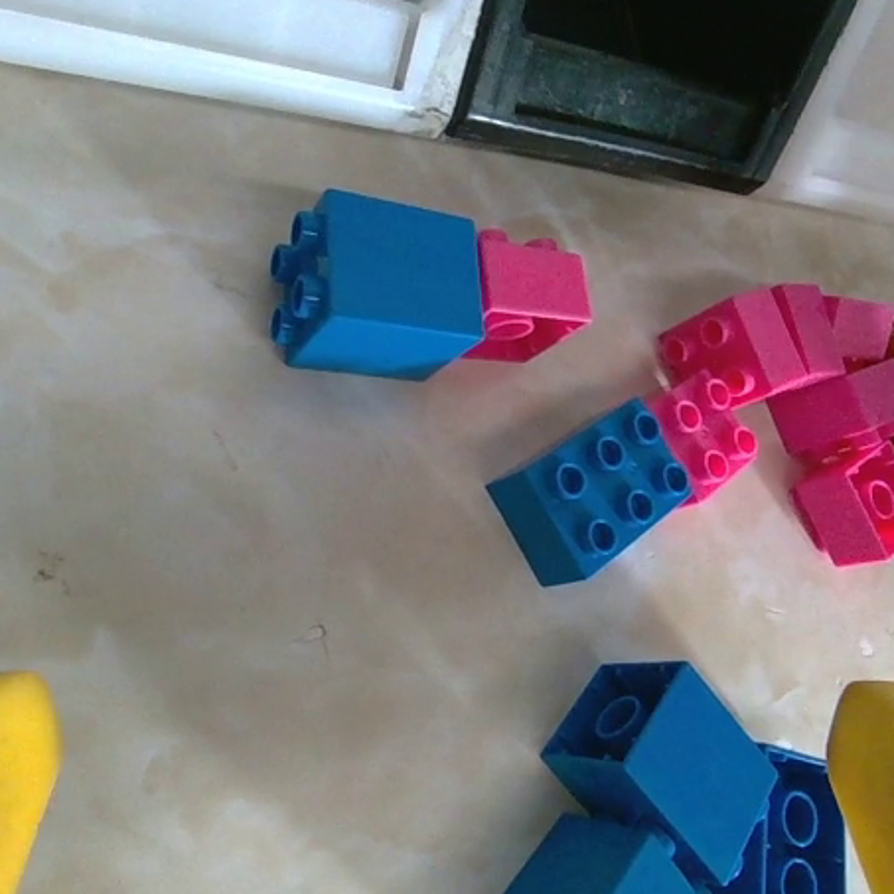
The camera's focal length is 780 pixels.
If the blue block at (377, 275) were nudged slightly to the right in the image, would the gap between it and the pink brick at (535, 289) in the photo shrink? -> yes
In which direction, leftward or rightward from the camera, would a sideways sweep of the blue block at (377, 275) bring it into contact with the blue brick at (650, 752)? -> rightward
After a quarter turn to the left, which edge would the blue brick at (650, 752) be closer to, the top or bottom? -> top
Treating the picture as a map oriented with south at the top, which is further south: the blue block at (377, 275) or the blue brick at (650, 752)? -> the blue block
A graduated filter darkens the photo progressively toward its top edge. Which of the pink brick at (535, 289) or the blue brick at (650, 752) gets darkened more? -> the pink brick
